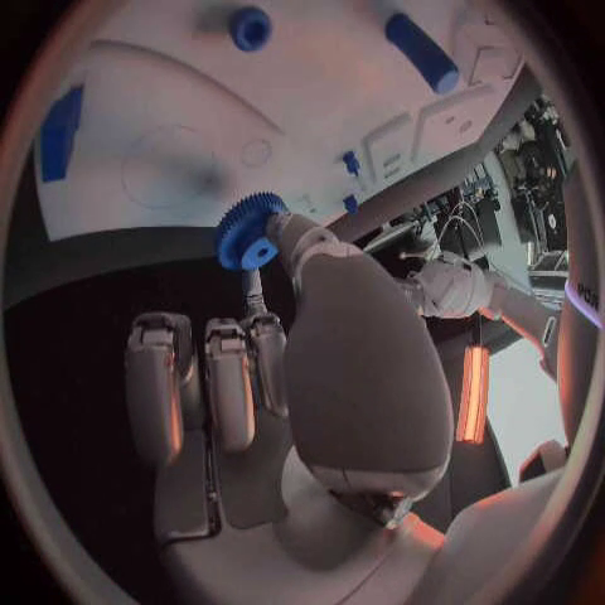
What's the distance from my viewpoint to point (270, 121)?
8.5 cm.
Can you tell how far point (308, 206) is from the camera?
22.4 cm.
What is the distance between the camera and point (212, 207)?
13.6 cm.
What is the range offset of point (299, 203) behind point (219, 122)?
13.7 cm.
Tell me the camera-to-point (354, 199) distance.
24.5 cm.
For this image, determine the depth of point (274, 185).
15.3 cm.
